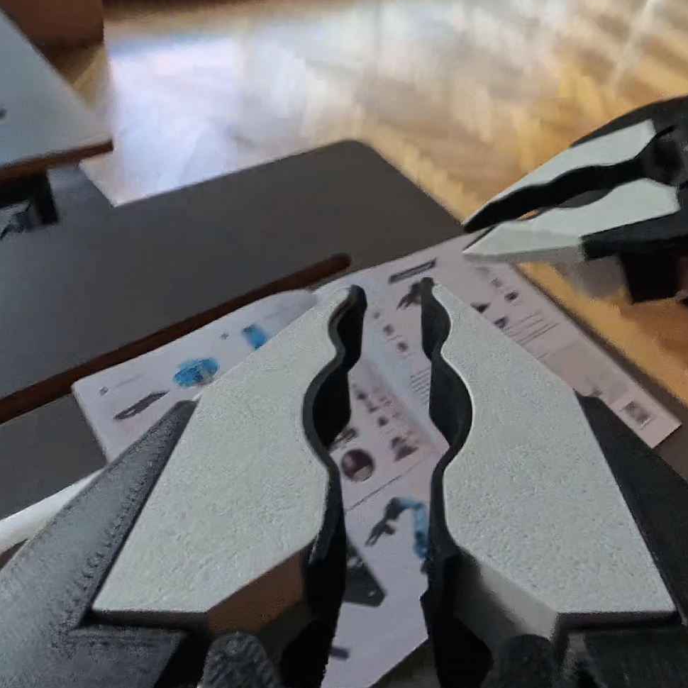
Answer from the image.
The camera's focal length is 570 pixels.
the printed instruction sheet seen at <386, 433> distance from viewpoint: 43.2 cm
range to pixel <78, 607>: 6.9 cm
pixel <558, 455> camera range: 8.1 cm
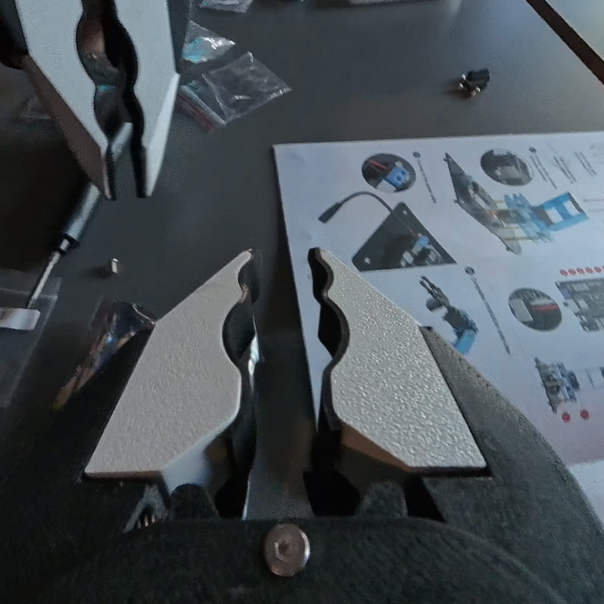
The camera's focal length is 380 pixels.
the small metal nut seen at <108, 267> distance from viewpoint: 19.7 cm
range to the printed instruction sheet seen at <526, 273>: 21.0 cm
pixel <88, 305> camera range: 18.8 cm
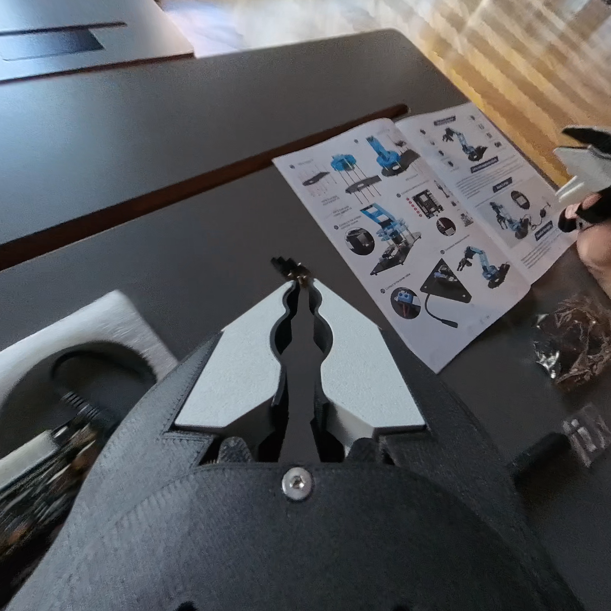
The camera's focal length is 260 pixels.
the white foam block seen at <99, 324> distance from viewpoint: 17.7 cm
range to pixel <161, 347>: 18.2 cm
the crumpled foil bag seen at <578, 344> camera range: 28.2 cm
